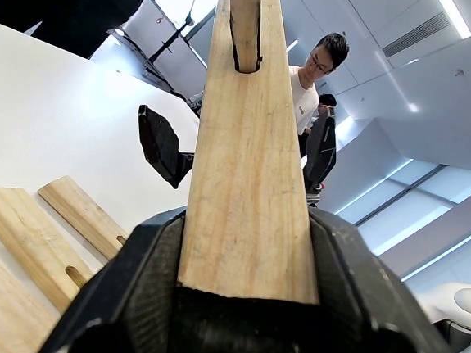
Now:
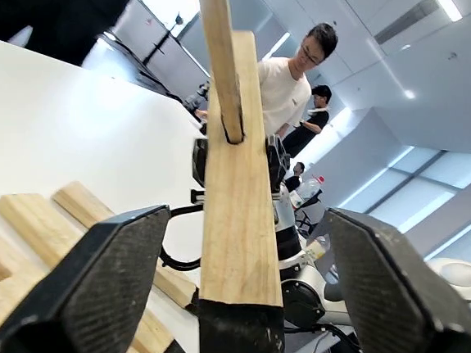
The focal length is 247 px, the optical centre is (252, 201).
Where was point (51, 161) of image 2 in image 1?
[41, 153]
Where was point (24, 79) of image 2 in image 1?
[22, 63]
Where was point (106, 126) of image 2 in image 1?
[105, 119]
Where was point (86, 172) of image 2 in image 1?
[79, 166]
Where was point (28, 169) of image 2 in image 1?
[14, 159]
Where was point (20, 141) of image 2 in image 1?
[9, 129]
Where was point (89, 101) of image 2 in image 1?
[89, 92]
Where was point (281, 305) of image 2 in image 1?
moved
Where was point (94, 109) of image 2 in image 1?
[94, 100]
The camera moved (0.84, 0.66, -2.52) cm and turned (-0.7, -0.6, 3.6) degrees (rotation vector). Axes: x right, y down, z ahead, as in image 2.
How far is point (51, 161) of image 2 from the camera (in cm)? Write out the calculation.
Same point in image 1: (41, 153)
Lens distortion: small
Corrected for the turn = (41, 153) rotated by (0.7, 0.6, -3.6) degrees = (42, 163)
Parallax in x = 42 - 51 = -9 px, too small to triangulate
Depth ≈ 35.2 cm
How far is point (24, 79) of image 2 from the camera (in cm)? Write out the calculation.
Same point in image 1: (22, 63)
Lens distortion: small
Corrected for the turn = (22, 63) rotated by (0.7, 0.6, -3.6) degrees = (17, 75)
Parallax in x = 17 - 24 = -7 px, too small to triangulate
Depth ≈ 43.2 cm
